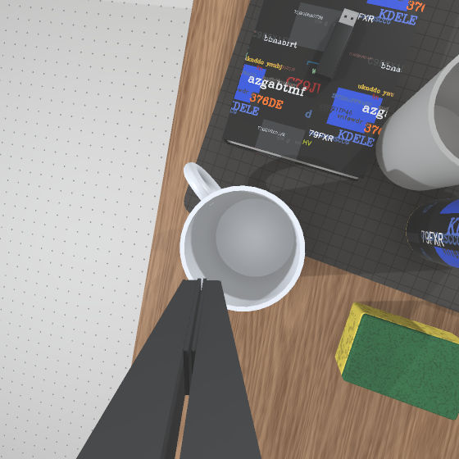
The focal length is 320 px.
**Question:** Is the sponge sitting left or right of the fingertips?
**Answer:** right

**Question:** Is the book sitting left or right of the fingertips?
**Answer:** right

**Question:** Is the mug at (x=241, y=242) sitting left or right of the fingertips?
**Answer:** right

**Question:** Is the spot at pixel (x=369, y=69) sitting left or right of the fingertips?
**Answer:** right

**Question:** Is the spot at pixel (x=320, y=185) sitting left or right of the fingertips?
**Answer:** right

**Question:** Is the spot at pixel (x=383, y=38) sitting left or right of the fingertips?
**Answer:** right

